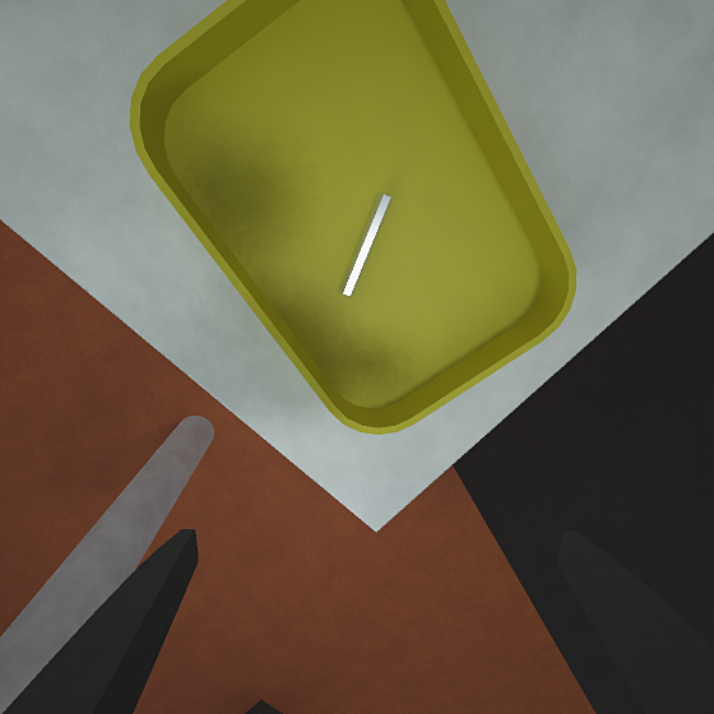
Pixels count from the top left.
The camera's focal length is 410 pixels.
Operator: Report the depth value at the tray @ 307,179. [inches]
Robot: about 9.6 inches
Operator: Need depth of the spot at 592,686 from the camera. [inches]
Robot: about 17.2 inches
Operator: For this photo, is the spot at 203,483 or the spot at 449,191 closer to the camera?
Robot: the spot at 449,191
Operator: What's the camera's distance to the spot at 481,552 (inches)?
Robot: about 47.1 inches
